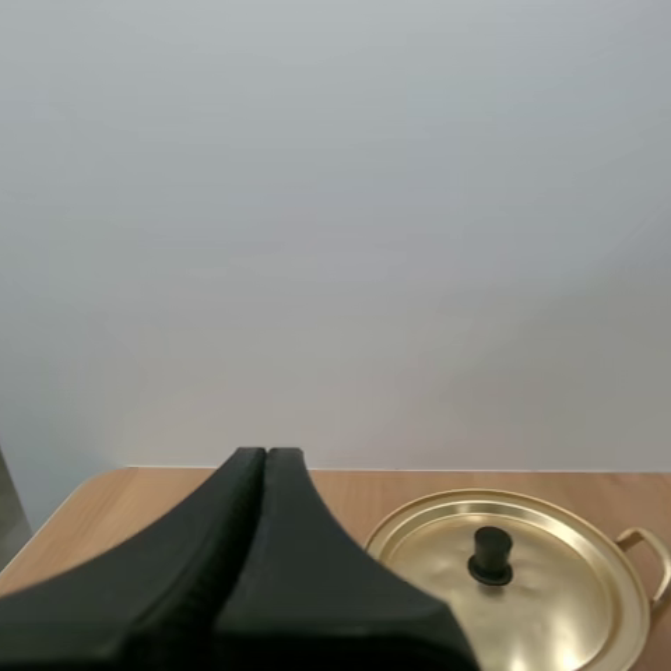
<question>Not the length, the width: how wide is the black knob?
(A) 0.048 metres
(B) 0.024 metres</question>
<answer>B</answer>
